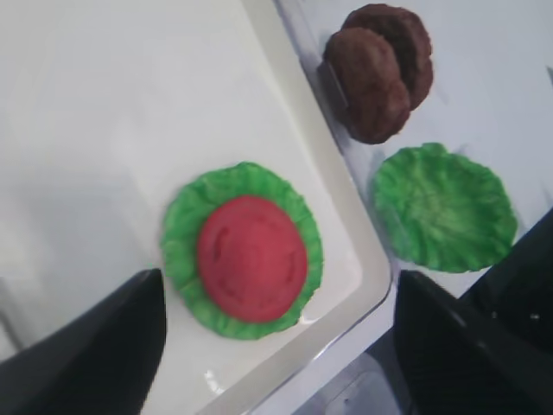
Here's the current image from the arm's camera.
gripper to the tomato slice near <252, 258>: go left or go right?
left
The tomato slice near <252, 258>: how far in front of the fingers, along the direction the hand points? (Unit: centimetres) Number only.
11.9
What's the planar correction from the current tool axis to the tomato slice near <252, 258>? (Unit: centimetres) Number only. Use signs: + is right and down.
-1.5, 6.2
